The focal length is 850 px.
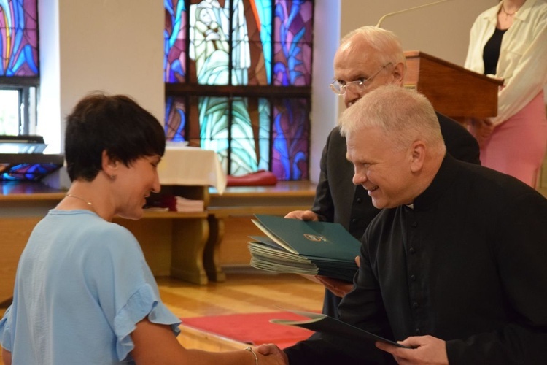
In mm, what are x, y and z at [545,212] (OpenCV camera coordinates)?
(628, 68, 1962)

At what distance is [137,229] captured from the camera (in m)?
7.11

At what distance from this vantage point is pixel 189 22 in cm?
781

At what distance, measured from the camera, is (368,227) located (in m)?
2.41

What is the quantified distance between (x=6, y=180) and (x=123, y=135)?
552 centimetres

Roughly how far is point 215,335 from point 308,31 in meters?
4.07

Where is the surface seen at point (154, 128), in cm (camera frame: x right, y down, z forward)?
(-27, -12, 194)

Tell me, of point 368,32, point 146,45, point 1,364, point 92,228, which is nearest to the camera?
point 92,228

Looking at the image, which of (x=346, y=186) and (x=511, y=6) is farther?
(x=511, y=6)

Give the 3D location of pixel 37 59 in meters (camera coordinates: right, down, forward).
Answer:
(-2.06, -1.08, 7.44)

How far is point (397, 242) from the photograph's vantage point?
7.35 feet

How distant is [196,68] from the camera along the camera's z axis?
7.90m

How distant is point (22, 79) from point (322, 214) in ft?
15.9

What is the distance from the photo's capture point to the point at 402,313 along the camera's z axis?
7.16 feet

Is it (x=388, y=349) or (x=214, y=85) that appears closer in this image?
(x=388, y=349)

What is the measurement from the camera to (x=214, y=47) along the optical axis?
25.9 ft

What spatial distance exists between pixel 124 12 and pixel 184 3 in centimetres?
92

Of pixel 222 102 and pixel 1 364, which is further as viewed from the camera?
pixel 222 102

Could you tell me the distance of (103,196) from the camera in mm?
1966

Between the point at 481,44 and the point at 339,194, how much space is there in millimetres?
2084

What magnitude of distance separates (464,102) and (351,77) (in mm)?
1570

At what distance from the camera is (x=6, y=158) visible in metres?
6.59

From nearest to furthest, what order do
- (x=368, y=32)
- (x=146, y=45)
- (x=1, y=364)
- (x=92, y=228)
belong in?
(x=92, y=228), (x=368, y=32), (x=1, y=364), (x=146, y=45)
